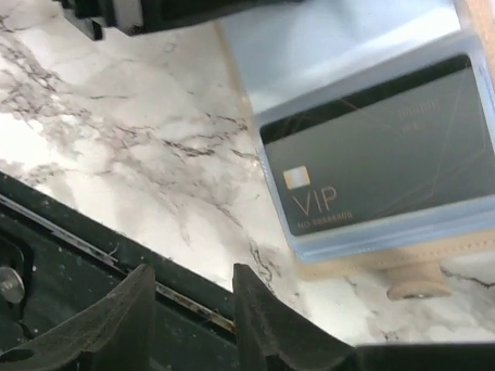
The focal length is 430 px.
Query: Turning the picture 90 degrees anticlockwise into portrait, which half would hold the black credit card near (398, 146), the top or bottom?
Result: top
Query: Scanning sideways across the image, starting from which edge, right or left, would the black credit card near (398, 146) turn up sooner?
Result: right
